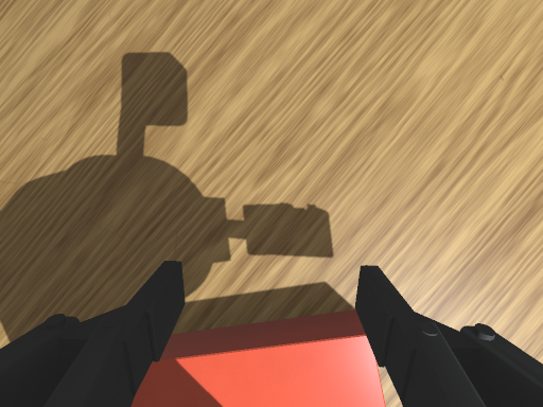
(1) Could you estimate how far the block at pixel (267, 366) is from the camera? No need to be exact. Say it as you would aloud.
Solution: Fourteen centimetres
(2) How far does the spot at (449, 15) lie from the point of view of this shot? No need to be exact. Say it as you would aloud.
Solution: Eighteen centimetres
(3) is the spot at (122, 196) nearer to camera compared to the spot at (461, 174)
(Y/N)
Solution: N
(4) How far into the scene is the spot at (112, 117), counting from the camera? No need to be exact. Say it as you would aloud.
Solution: Twenty-one centimetres
